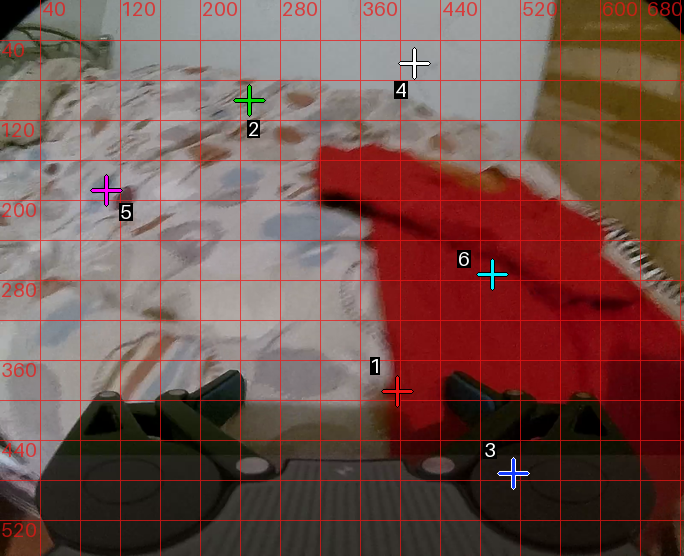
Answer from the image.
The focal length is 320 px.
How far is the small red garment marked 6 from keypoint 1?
Measured in 3D, the distance from the small red garment marked 6 to keypoint 1 is 0.143 m.

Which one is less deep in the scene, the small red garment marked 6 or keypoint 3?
From the camera's viewpoint, the closer of the small red garment marked 6 and keypoint 3 is keypoint 3.

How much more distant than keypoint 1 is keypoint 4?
Keypoint 4 sits deeper in the scene than keypoint 1, by 0.992 m.

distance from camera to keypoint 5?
By my estimate, keypoint 5 is 0.303 m from the camera.

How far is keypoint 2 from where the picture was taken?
From where the picture was taken, keypoint 2 is about 0.506 m away.

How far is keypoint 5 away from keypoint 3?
Keypoint 5 and keypoint 3 are 0.457 m apart.

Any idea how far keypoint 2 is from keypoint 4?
Between keypoint 2 and keypoint 4, the distance is 1.061 m.

